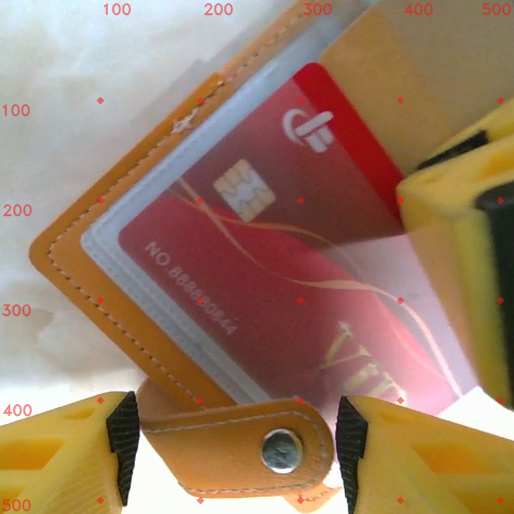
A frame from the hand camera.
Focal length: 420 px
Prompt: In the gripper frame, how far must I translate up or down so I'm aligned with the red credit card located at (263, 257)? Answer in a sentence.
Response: In the end effector frame, the vertical misalignment between the approach axis and the red credit card located at (263, 257) is 1.3 inches up.

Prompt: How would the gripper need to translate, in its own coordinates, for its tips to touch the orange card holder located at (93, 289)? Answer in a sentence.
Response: In the end effector's own frame, reaching the orange card holder located at (93, 289) takes a move of 1.2 inches left, 1.0 inches up and 0.4 inches forward.

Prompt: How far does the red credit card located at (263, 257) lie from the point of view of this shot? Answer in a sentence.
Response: In camera coordinates, the red credit card located at (263, 257) has a depth of 3.5 inches.

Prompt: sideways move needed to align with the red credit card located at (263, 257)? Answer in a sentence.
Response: The left/right gap between the gripper fingers and the red credit card located at (263, 257) measures 0.2 inches right.

